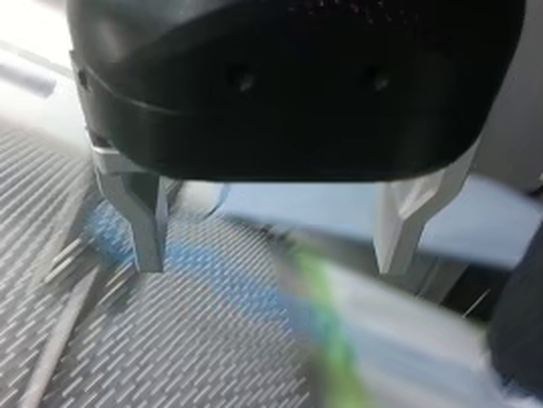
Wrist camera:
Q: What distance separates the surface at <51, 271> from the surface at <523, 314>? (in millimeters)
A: 590 mm
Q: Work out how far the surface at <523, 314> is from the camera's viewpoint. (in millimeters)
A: 788 mm
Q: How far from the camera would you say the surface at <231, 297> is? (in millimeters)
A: 572 mm
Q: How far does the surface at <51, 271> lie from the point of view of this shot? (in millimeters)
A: 457 mm
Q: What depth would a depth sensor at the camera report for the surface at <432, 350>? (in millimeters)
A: 725 mm
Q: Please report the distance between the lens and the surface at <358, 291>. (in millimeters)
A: 794 mm
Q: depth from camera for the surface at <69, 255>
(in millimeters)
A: 497 mm
